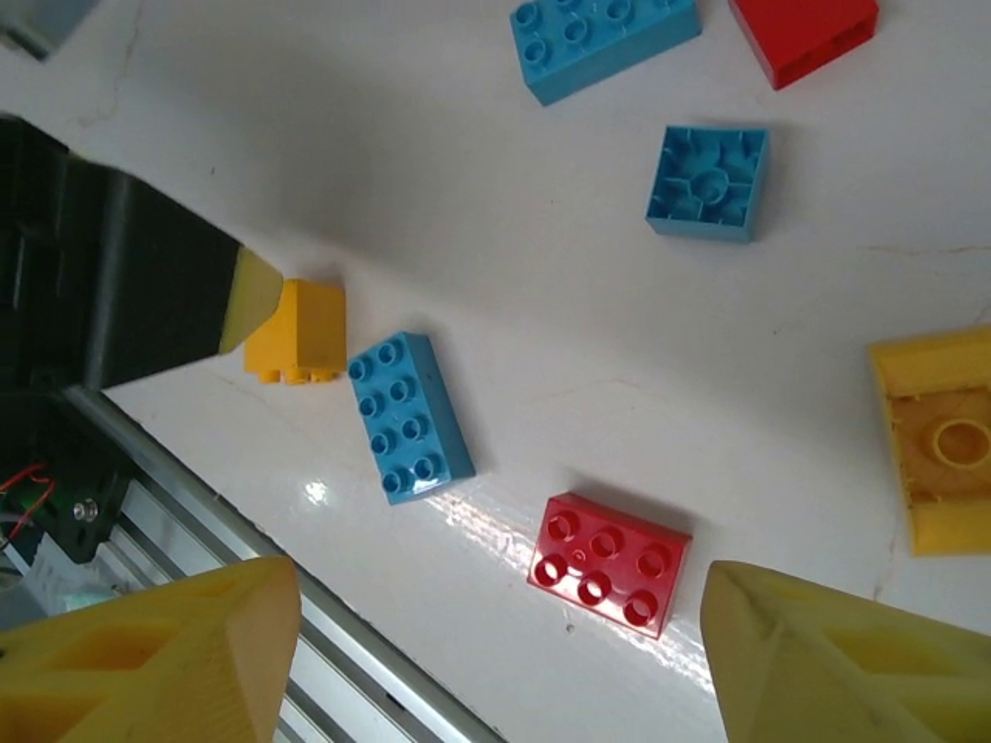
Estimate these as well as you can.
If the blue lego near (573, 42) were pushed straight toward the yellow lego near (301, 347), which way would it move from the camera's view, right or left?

left

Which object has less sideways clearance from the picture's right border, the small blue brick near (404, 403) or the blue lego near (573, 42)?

the blue lego

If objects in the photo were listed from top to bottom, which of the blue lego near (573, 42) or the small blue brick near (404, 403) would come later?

the small blue brick

